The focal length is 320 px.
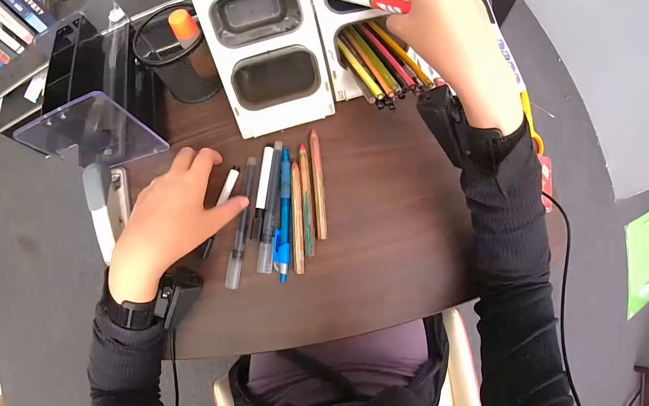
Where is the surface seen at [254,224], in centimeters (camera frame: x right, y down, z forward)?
(-7.3, 2.3, 32.5)

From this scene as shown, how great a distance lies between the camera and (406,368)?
47.0 centimetres

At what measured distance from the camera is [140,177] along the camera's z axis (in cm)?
33.8

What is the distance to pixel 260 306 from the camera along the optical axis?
0.315m

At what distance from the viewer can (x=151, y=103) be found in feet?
1.077

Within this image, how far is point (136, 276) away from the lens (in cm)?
22.1

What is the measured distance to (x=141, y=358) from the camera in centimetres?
23.7

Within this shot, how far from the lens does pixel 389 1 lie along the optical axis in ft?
0.737

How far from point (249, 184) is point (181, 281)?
12.5cm

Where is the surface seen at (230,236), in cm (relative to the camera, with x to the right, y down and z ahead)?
(-9.9, 3.6, 32.5)

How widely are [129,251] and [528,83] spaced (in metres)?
1.583

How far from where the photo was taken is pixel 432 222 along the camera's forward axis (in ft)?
1.105

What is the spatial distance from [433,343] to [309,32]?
0.558 meters

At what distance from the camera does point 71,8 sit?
2.151ft

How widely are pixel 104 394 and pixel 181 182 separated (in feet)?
0.778

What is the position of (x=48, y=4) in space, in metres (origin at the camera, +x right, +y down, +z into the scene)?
(-0.882, -0.684, 0.601)
